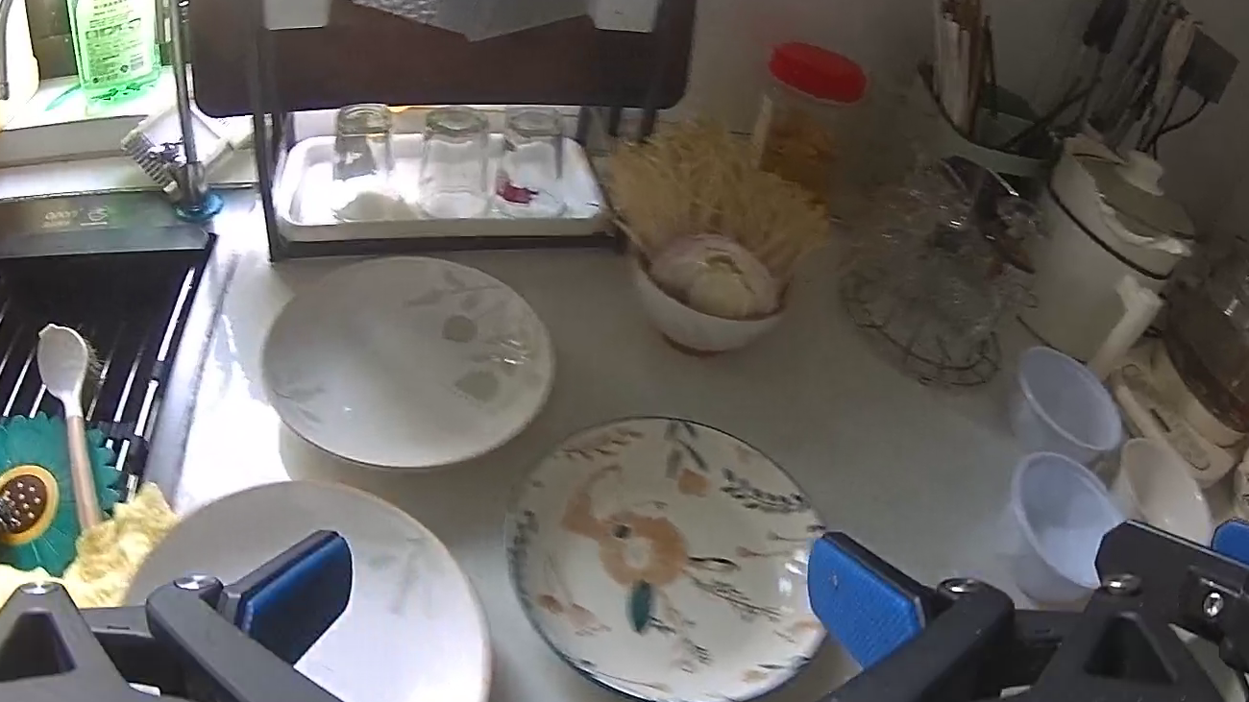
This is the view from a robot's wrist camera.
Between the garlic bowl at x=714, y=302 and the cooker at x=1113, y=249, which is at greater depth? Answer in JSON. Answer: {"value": "cooker"}
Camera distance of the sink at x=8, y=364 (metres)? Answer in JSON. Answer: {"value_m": 0.494}
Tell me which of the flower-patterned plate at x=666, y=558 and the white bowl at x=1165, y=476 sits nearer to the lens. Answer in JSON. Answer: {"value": "flower-patterned plate"}
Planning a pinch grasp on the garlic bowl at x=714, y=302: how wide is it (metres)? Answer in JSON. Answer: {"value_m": 0.052}
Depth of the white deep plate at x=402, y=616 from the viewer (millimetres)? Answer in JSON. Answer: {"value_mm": 345}
